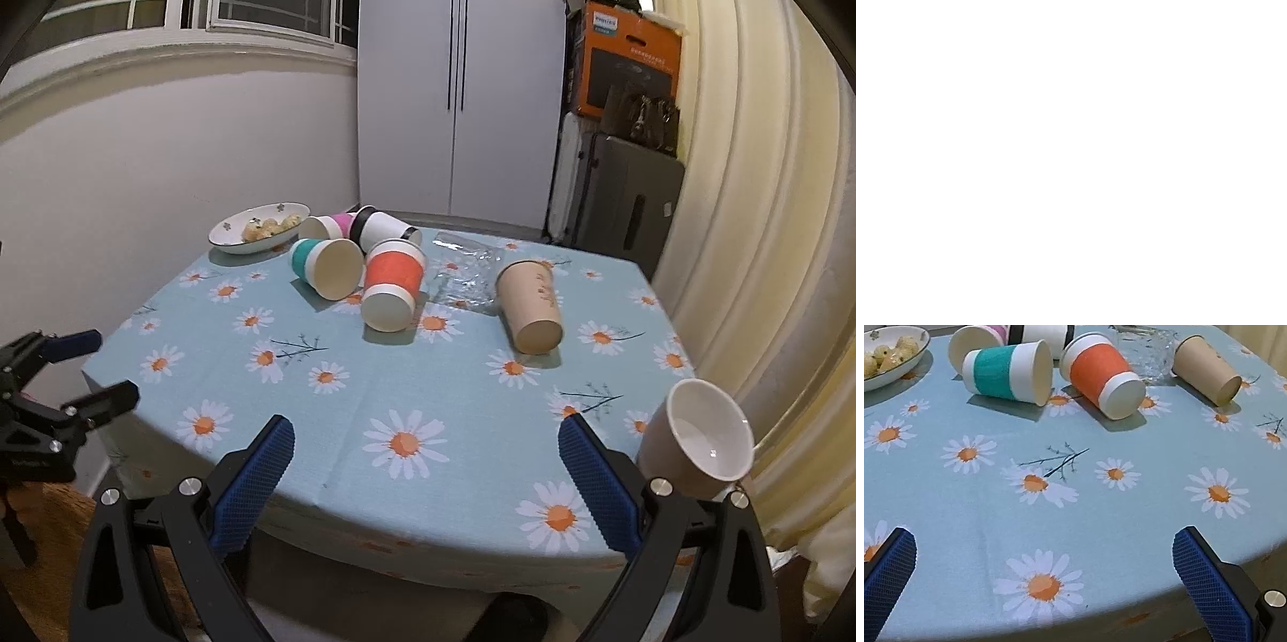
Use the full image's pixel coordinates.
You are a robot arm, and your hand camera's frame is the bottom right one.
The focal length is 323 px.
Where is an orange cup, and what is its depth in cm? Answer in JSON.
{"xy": [1105, 380], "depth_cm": 32.9}
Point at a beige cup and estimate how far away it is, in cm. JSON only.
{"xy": [1207, 376], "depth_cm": 37.1}
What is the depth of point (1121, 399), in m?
0.332
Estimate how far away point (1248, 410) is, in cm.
38.1
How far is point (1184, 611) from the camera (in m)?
0.240
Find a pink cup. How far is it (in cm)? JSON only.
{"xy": [975, 339], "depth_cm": 38.9}
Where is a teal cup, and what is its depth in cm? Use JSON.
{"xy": [1008, 372], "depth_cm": 33.7}
